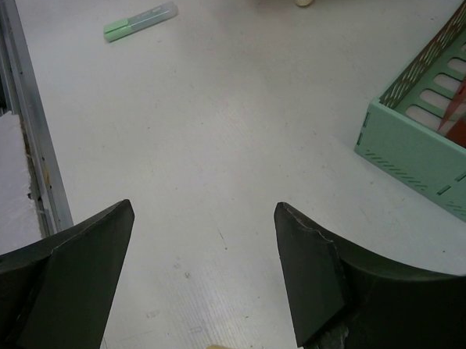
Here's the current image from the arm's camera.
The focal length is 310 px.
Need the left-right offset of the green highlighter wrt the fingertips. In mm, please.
134 millimeters left
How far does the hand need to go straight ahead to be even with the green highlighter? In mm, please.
381 millimeters
